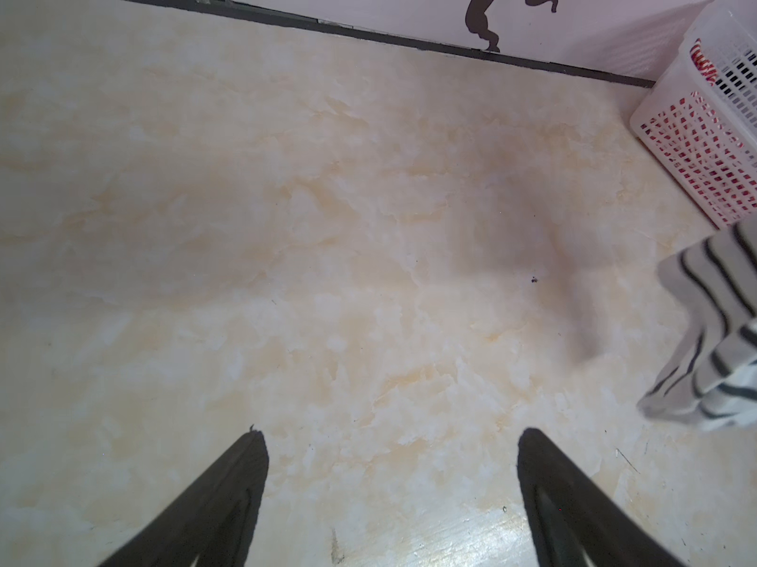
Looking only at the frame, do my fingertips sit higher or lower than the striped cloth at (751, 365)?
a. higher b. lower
b
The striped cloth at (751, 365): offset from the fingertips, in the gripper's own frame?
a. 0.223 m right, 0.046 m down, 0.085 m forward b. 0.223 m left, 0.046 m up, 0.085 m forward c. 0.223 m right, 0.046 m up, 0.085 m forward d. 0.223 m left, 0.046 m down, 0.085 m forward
a
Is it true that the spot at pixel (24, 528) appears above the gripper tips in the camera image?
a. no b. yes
a
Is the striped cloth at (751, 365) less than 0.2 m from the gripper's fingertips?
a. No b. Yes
a
